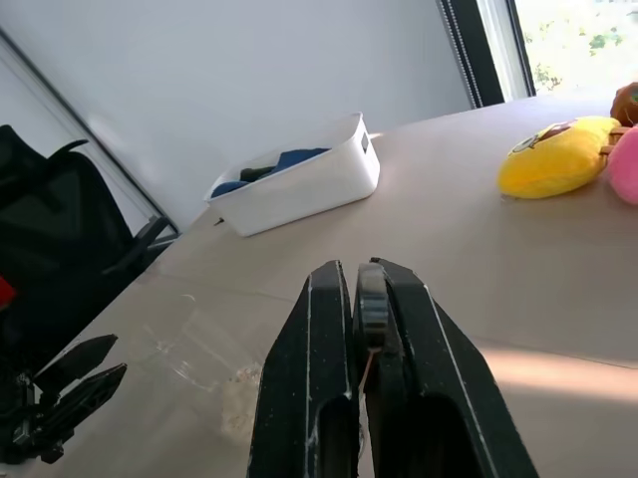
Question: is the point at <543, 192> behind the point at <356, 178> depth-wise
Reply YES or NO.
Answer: NO.

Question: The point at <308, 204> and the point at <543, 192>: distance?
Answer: Roughly 28.1 centimetres.

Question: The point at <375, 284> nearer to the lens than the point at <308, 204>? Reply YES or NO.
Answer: YES.

